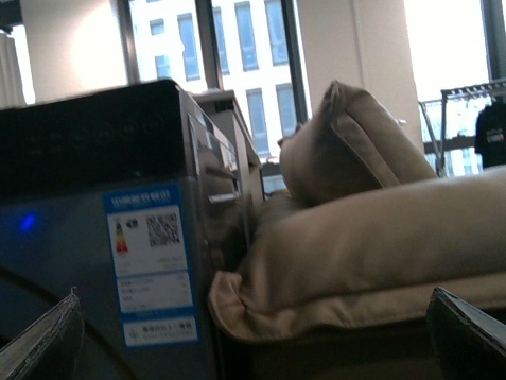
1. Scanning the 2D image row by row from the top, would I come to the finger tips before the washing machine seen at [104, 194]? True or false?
False.
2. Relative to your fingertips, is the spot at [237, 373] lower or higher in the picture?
Lower.
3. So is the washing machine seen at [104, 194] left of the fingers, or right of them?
Left.
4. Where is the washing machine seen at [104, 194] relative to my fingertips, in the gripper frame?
Left by 9.6 centimetres, down by 9.6 centimetres, forward by 23.3 centimetres.
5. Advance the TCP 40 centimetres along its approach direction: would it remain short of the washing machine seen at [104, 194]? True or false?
False.
